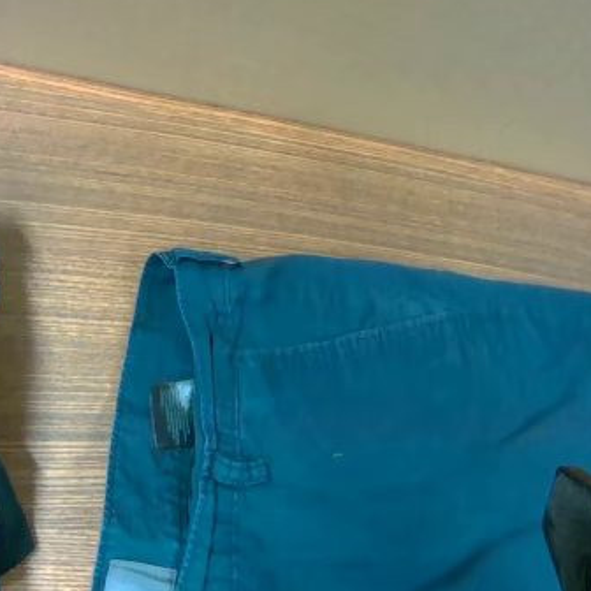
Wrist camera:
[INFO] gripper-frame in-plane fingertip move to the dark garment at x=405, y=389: 8 centimeters right, 13 centimeters down
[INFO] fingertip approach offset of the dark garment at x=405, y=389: 21 centimeters
